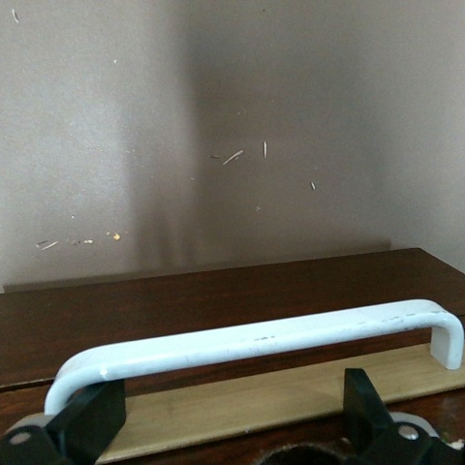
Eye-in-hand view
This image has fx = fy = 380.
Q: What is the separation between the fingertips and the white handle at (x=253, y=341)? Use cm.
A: 3.7 cm.
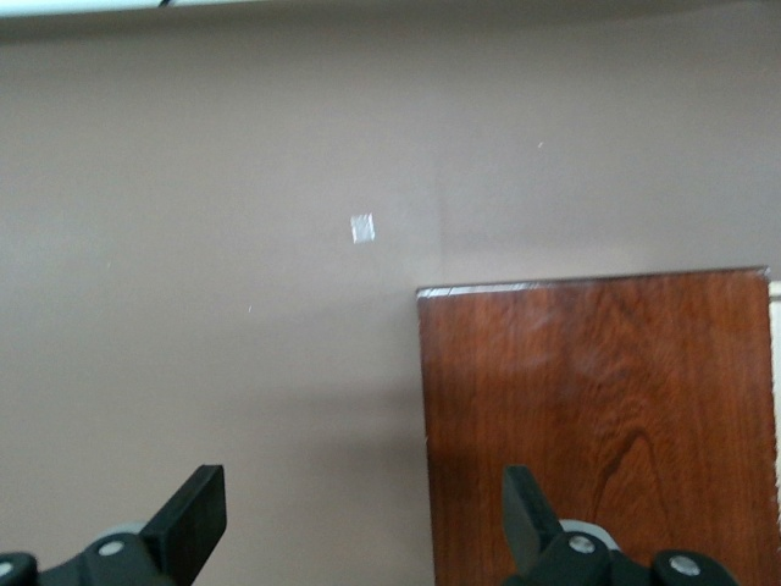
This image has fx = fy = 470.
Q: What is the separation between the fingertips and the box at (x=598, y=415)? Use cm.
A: 24.3 cm.
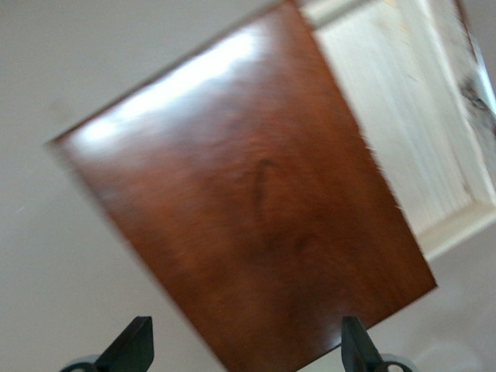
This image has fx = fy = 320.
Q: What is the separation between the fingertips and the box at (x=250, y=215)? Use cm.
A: 16.4 cm.
